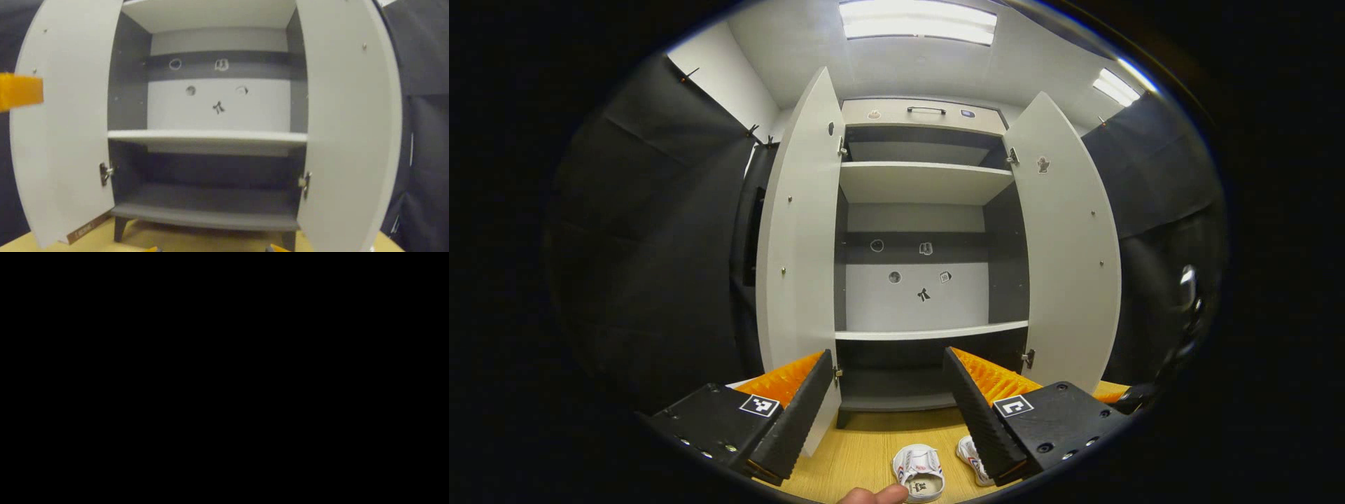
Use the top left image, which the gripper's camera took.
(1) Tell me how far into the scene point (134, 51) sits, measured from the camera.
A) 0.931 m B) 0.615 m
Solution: B)
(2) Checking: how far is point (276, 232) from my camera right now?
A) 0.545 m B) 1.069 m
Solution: A)
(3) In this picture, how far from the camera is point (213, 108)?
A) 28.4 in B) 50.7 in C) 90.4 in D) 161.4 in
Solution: A)
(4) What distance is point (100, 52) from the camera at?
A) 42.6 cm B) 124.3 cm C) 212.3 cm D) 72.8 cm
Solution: A)
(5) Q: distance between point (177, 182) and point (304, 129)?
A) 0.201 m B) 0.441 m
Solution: B)
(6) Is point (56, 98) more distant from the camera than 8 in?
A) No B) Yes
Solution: B)
